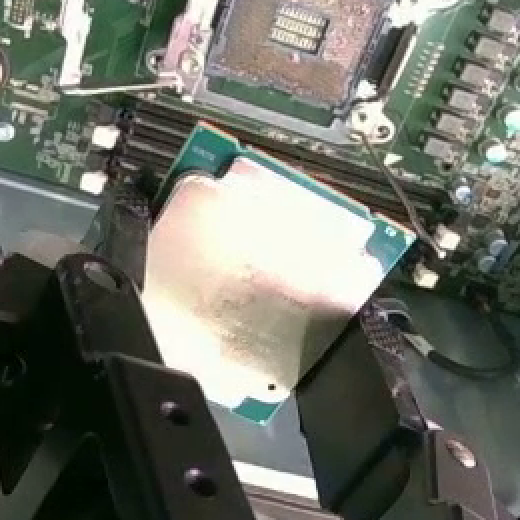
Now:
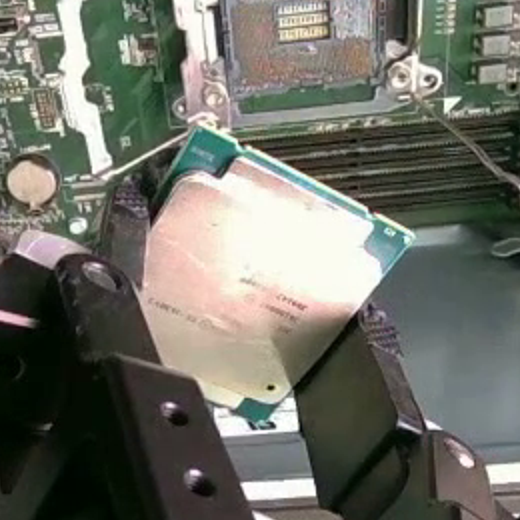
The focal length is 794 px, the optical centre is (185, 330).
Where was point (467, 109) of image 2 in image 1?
[402, 170]
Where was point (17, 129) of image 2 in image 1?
out of view
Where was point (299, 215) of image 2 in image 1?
moved
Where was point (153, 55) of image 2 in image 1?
out of view
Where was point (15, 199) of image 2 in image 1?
out of view
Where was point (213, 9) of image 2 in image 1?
out of view
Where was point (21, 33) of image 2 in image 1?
out of view
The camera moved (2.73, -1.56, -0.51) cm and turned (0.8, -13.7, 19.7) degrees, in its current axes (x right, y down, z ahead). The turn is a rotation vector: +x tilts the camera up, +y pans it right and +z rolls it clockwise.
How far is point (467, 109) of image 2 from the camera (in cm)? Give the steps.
Match in image 1: (402, 170)
Lens distortion: small
With the camera's turn undone = (402, 170) rotated by (-0.8, 13.7, -19.7) degrees = (545, 64)
Disparity in x = 545 - 467 = 78 px
Pixels from centre = 545 - 185 = 360 px
Depth = (focal length * move right - pixels from centre * move ahead) / disparity = (794 * 2.73 - 360 * (-0.51)) / 78 = (2167.62 - (-183.6)) / 78 = 2351.22 / 78 = 30.1 cm
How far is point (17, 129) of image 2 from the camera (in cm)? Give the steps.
Match in image 1: out of view, so can't triangulate
Estimated depth ≈ 31.7 cm
